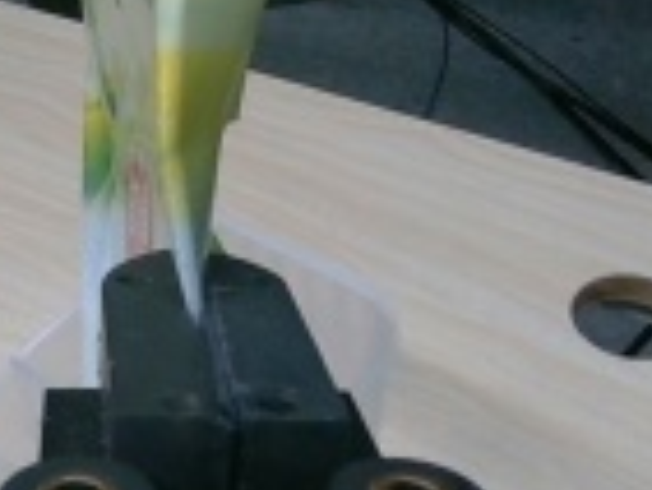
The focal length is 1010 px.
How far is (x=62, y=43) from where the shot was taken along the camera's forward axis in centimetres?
66.5

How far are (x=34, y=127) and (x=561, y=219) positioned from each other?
30.4 cm

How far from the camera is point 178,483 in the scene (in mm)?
79

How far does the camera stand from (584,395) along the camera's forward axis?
0.447 m

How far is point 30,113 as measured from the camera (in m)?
0.611

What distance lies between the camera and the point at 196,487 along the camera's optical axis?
0.079 m

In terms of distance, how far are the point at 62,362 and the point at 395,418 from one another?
0.143m

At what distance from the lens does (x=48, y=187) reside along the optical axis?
55.9 centimetres

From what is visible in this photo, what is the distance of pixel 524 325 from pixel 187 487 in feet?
1.336

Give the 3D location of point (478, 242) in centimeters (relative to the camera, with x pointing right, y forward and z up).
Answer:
(7.0, 51.3, 0.1)

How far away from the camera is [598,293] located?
1.631ft

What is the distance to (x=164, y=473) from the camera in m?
0.079

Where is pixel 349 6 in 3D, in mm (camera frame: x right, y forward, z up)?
(31, 1832, 418)

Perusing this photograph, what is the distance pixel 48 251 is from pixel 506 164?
242mm

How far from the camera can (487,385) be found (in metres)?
0.452

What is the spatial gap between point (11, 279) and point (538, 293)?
0.845ft

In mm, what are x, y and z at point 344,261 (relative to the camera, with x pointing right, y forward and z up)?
(7, 507, -8)
